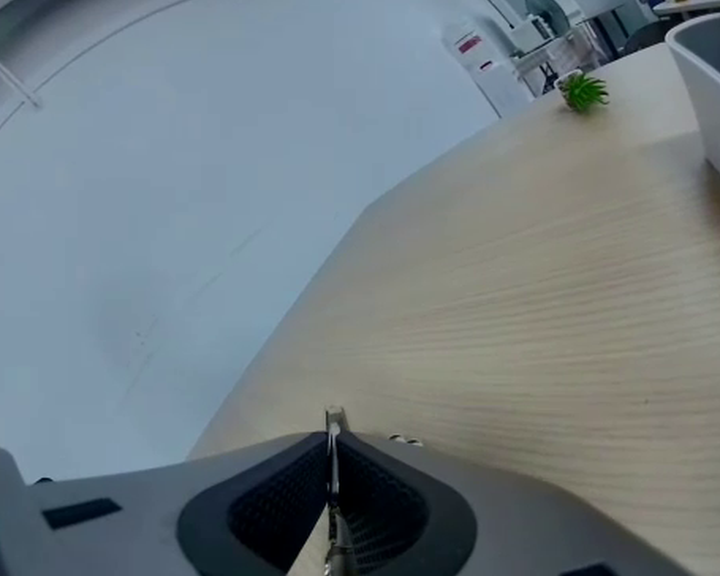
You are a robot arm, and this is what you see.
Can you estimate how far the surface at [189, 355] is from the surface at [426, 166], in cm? 91.8
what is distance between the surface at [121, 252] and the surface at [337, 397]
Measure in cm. 78.8
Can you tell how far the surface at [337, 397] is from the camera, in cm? 21.4
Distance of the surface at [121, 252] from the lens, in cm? 51.6
